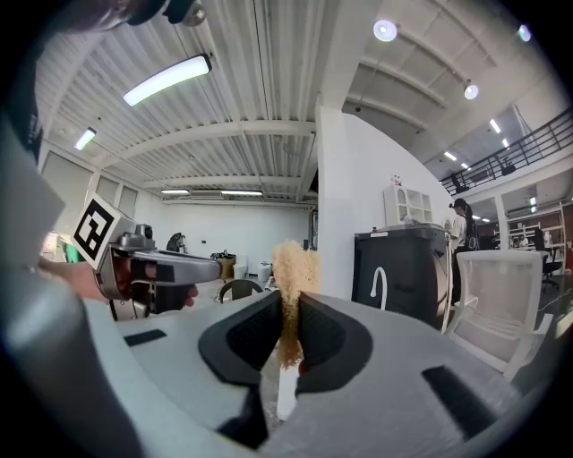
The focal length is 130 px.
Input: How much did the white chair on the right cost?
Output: I can't tell what the chair cost from a photo.
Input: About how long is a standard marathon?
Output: About 42 kilometres.
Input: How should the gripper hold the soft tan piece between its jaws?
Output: It should squeeze gently, just firmly enough to keep the piece from slipping without crushing it.
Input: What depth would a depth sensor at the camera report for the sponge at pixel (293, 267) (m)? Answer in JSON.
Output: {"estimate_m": 0.10}
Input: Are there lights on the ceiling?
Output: Yes, there are several lit lights on the ceiling.
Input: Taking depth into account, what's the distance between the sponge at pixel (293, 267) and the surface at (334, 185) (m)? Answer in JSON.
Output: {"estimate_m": 1.06}
